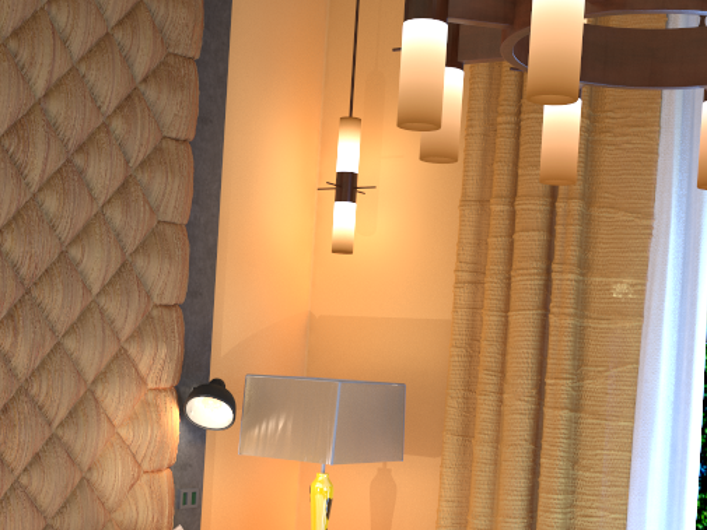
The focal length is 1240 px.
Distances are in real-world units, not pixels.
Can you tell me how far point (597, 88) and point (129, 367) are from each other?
1.92 meters

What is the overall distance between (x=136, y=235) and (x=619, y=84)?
1937 mm

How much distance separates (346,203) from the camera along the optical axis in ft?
16.2

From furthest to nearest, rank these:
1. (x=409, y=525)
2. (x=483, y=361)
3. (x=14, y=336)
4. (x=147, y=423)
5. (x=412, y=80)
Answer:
1. (x=409, y=525)
2. (x=483, y=361)
3. (x=147, y=423)
4. (x=14, y=336)
5. (x=412, y=80)

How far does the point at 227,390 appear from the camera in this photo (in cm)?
442

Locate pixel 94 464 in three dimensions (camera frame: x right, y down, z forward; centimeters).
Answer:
(-86, 67, 408)

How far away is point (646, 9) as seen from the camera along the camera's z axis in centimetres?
228

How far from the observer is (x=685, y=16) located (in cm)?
439

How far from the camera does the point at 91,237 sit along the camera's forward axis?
406 centimetres

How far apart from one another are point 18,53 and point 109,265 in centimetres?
73

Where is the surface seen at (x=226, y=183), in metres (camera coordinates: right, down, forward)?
(-0.49, -0.31, 4.78)

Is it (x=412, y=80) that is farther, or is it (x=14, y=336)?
(x=14, y=336)

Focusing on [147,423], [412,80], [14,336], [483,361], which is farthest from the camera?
[483,361]

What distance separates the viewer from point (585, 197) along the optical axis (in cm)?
449

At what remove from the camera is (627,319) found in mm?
4337

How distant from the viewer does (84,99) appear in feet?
13.2

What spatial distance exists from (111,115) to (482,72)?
1408 mm

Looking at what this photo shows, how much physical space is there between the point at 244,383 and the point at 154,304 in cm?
68

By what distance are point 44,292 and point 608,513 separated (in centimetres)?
207

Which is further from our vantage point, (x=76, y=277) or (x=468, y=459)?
(x=468, y=459)

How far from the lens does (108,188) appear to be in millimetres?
4118

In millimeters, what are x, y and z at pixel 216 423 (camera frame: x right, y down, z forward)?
(-501, 576, 4491)
